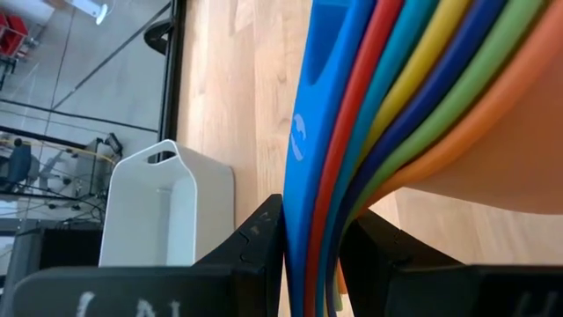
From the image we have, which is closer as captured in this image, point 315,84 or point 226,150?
point 315,84

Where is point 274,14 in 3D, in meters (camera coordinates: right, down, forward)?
(-0.012, -0.184, 0.356)

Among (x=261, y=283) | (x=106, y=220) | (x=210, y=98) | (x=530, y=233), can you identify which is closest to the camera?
(x=261, y=283)

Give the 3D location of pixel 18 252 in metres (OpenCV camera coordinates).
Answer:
(-1.591, 0.548, 1.696)

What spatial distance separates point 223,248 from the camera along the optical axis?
0.065 meters

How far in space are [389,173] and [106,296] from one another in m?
0.059

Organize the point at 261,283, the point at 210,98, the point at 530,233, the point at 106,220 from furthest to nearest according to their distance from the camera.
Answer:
1. the point at 210,98
2. the point at 106,220
3. the point at 530,233
4. the point at 261,283

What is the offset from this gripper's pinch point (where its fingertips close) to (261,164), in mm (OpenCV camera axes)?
(-34, -16, 202)

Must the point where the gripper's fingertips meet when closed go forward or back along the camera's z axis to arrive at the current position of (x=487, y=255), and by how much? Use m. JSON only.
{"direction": "forward", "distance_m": 0.067}

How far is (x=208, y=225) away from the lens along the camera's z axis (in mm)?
277

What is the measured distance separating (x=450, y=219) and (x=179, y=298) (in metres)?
0.203

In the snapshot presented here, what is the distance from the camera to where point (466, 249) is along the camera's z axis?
184 mm

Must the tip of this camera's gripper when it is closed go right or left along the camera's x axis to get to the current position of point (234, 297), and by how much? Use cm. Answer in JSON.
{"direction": "left", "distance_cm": 1.7}

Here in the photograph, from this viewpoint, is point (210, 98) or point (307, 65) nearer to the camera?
point (307, 65)

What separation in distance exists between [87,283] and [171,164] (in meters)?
0.324

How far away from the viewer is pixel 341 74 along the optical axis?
0.191 ft

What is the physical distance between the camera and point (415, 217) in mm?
207

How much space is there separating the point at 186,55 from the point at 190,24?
0.203 feet

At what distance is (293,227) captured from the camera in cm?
7.6

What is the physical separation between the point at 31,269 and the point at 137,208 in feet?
6.431

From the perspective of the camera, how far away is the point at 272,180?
29.7 cm

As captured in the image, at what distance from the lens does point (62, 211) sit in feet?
8.120

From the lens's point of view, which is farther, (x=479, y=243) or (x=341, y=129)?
(x=479, y=243)

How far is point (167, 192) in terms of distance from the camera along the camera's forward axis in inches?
15.20

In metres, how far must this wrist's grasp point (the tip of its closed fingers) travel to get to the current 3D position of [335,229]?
0.036

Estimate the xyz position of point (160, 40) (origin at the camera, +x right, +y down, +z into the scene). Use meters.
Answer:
(-0.216, -0.212, 0.497)

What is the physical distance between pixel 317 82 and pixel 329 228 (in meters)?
0.036
